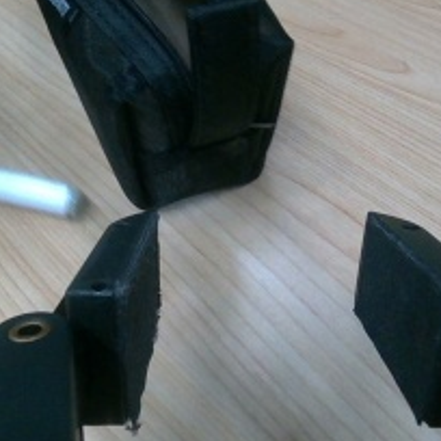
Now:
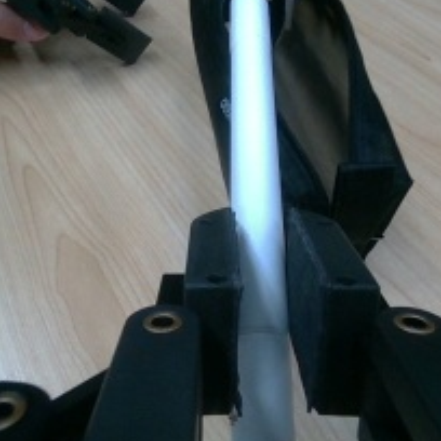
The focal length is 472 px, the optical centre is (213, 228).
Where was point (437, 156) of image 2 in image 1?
[327, 45]
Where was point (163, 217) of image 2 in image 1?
[19, 162]
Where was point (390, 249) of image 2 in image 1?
[291, 147]
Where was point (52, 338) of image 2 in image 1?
out of view
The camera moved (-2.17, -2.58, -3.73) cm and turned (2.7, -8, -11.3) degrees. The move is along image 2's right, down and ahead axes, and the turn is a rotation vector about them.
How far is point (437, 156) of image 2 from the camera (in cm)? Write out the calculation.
Same point in image 1: (327, 45)
Lens distortion: small
Corrected for the turn = (327, 45) rotated by (-2.7, 8, 11.3) degrees = (430, 95)
Shift in y = 95 − 156 = -61 px
Pixels from centre = 95 − 228 = -133 px
Depth = (focal length × move down − pixels from centre × move ahead) ÷ shift = (472 × (-2.58) − (-133) × (-3.73)) ÷ (-61) = (-1217.76 − 496.09) ÷ (-61) = -1713.85 ÷ (-61) = 28.1 cm
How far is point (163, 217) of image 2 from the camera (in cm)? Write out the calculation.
Same point in image 1: (19, 162)
Lens distortion: small
Corrected for the turn = (19, 162) rotated by (-2.7, 8, 11.3) degrees = (106, 158)
Shift in y = 158 − 217 = -59 px
Pixels from centre = 158 − 228 = -70 px
Depth = (focal length × move down − pixels from centre × move ahead) ÷ shift = (472 × (-2.58) − (-70) × (-3.73)) ÷ (-59) = (-1217.76 − 261.1) ÷ (-59) = -1478.86 ÷ (-59) = 25.1 cm
